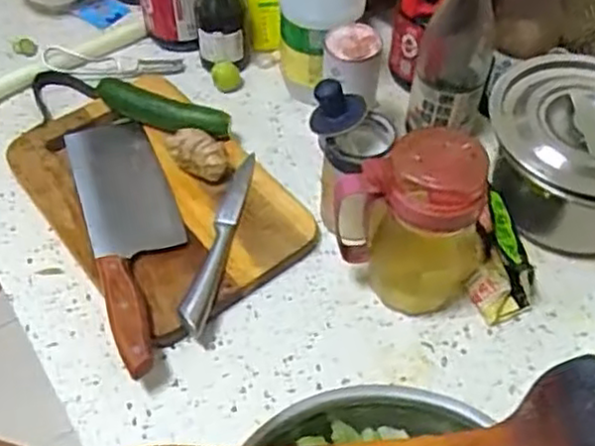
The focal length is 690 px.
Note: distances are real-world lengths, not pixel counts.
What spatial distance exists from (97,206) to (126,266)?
0.082 m

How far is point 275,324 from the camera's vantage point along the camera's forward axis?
61.9 cm

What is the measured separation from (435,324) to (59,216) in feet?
1.207

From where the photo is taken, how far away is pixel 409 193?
1.724 feet

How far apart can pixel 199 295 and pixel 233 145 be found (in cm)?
19.4

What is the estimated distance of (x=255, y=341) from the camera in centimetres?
60.8

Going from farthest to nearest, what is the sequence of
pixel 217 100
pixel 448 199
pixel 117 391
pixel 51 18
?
1. pixel 51 18
2. pixel 217 100
3. pixel 117 391
4. pixel 448 199

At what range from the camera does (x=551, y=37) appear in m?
0.729

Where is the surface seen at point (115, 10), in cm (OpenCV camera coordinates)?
(-23.9, -27.9, 88.4)

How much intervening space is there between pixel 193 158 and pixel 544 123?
1.073 feet

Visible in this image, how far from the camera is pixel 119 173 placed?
27.11 inches

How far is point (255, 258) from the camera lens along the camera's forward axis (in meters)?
0.631

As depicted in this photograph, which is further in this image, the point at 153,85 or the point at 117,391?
the point at 153,85

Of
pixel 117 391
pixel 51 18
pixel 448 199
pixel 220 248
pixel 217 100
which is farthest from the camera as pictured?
pixel 51 18

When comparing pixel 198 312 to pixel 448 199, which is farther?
pixel 198 312

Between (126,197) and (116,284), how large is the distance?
110 mm

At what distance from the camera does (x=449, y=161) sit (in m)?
0.524

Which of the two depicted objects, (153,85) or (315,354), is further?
(153,85)

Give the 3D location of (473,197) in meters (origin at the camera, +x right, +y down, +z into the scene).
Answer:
(0.126, -0.019, 0.514)

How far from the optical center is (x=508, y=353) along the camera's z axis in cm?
60.7

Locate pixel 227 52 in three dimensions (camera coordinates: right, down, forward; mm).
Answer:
(-82, -200, 801)

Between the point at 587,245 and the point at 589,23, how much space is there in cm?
22.5

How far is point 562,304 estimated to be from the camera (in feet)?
2.089
